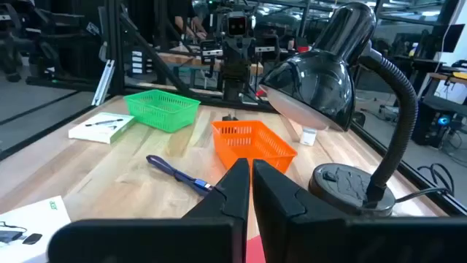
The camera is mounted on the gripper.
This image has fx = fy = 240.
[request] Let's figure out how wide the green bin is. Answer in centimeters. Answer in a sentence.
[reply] I'd estimate 16.7 cm.
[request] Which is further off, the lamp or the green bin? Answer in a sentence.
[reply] That would be the green bin.
